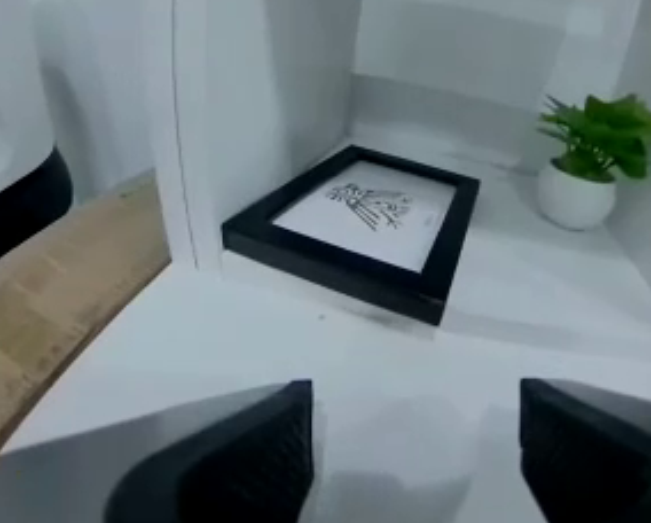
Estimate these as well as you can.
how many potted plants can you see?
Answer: There is one potted plant.
For this image, determine the depth of the spot at pixel (328, 260).
Answer: 15.4 centimetres
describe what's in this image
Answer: A black picture frame with a line drawing lies on a white surface near a green plant in a white pot, with two dark gripper fingers at the bottom and a brown surface off to the left.
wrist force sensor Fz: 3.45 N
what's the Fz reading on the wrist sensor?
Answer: The wrist force sensor reads 3.45 N on Fz.
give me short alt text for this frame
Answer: Gripper view of a black-framed line drawing lying on a white shelf beside a small potted plant.
For my depth test, please say which of the spot at pixel (473, 397) and the spot at pixel (299, 35) is the farther object.
Answer: the spot at pixel (299, 35)
Looking at this photo, is the spot at pixel (269, 12) farther from the camera than the spot at pixel (475, 157)? Reply YES or NO.
Answer: NO
Along the viewing direction, how far away is the white pot near (576, 198)?
Answer: 19.0 centimetres
